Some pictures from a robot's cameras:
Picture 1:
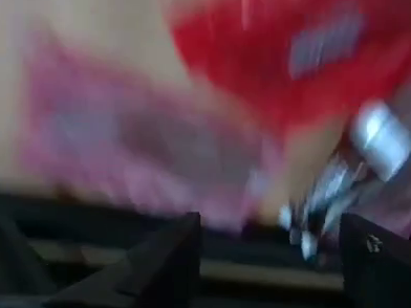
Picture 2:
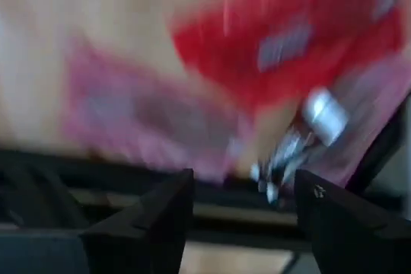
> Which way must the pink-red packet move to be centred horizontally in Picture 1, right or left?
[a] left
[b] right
b
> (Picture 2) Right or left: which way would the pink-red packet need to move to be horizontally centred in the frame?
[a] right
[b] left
a
